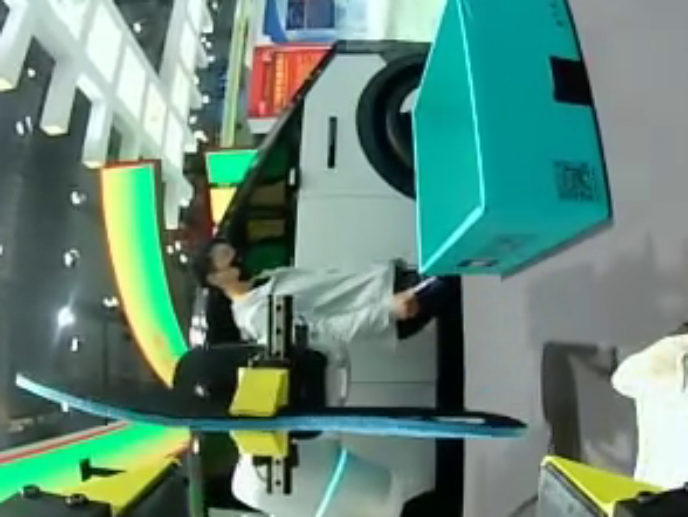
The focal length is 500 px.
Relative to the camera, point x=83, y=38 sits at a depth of 617.1 cm.
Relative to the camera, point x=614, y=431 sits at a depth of 42.0 cm.
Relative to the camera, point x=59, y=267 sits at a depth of 635.2 cm.
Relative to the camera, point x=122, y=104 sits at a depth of 716.6 cm.
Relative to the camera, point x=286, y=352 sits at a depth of 33.6 cm.
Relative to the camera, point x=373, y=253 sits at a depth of 281.9 cm.
